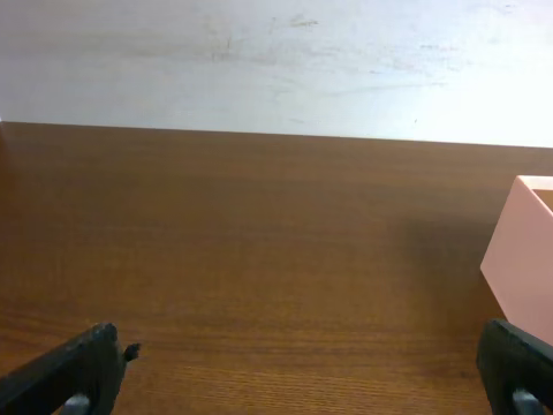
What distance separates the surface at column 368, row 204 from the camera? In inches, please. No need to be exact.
17 inches
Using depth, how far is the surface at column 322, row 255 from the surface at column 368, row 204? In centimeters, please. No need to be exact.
11 centimeters
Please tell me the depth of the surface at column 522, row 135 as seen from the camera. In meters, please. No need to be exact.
0.56 meters
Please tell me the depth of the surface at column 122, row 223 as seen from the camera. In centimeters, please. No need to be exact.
42 centimeters
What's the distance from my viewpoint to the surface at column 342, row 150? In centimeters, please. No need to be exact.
57 centimeters
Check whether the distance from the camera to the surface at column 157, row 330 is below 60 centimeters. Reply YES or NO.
YES
